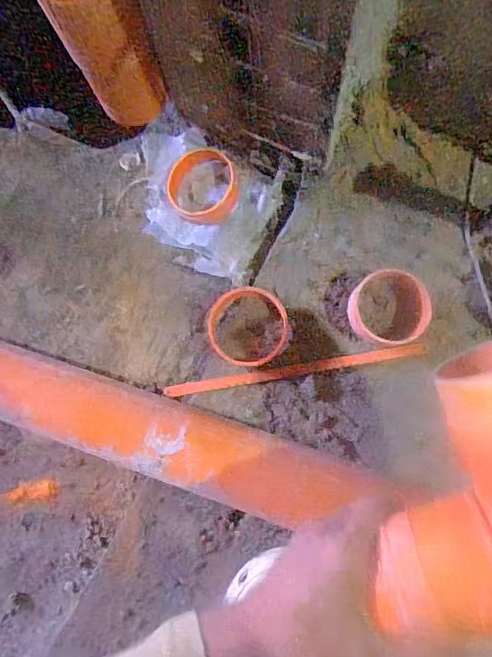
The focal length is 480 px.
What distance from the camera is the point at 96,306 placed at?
1.985 ft

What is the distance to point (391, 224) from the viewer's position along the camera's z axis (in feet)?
1.877

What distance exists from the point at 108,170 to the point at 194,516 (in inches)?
17.69

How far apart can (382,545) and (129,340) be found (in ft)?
1.280

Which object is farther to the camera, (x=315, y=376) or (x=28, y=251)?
(x=28, y=251)

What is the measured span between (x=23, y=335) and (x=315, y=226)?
1.276 ft

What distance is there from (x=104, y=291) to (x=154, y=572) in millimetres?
335

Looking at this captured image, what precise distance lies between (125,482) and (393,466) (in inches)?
12.30

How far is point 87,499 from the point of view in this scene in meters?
0.568

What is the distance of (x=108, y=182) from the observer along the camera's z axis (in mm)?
628

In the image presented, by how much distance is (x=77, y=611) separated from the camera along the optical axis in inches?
21.19

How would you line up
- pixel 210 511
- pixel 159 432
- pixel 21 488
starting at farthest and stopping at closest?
pixel 21 488 → pixel 210 511 → pixel 159 432

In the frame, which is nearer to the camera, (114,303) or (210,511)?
(210,511)

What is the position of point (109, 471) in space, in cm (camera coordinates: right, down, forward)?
(-16.5, 17.3, 57.7)

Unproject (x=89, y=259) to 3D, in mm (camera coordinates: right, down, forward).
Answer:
(-201, -89, 611)

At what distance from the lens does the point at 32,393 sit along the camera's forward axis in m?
0.485

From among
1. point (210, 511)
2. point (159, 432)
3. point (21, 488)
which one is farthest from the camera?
point (21, 488)

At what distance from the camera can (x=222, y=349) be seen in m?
0.535

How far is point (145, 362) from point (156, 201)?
0.207 meters

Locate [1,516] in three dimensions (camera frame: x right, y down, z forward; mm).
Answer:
(-297, 228, 580)

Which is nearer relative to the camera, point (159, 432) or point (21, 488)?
point (159, 432)

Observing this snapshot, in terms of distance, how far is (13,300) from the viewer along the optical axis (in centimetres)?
60.7

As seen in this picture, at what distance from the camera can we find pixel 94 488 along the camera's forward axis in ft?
1.876
